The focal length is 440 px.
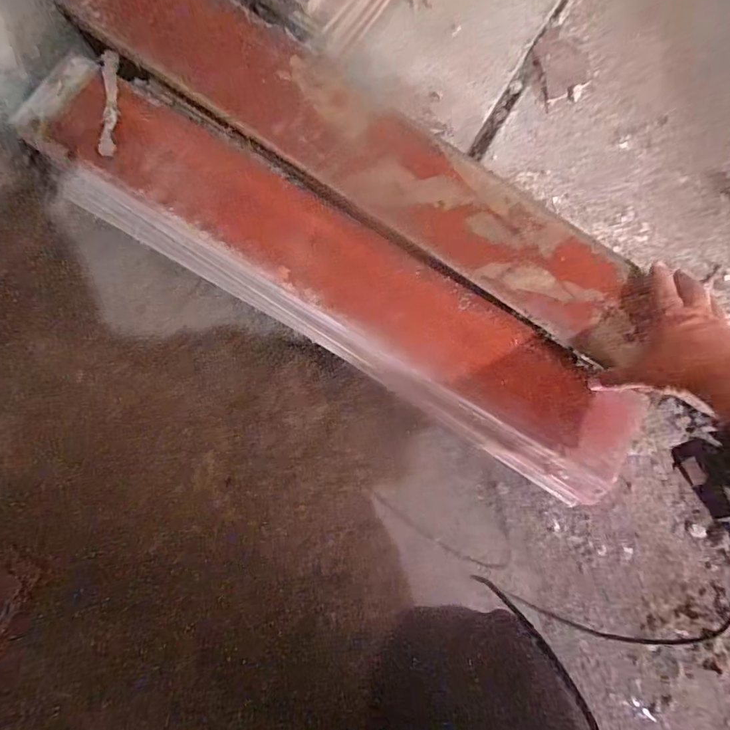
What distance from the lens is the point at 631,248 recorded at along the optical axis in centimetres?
64.9

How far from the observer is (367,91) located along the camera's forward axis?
570 millimetres

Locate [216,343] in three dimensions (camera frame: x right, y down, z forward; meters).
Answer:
(-0.216, -0.029, 0.605)

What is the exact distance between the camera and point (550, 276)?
0.525 m

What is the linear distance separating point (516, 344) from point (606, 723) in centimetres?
48.5

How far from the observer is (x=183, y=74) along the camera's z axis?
1.605ft

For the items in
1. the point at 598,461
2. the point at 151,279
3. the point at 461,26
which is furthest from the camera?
the point at 461,26

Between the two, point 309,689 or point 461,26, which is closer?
point 309,689

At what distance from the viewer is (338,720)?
0.510 m

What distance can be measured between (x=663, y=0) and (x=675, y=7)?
0.022 metres

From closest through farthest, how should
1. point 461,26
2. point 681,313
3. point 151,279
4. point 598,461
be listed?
1. point 681,313
2. point 598,461
3. point 151,279
4. point 461,26

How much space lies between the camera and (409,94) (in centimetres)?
61.7

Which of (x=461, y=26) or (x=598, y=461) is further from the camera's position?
(x=461, y=26)

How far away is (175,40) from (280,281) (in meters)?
0.295

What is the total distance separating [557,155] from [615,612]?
628 mm

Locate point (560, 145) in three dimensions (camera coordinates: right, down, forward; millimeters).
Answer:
(268, -306, 668)

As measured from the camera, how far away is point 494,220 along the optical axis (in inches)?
20.53

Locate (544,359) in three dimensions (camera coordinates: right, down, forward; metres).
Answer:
(0.201, -0.004, 0.530)

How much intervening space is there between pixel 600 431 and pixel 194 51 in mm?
635

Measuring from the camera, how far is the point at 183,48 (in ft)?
1.616

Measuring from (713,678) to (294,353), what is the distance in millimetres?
689

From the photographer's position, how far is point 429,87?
25.03 inches
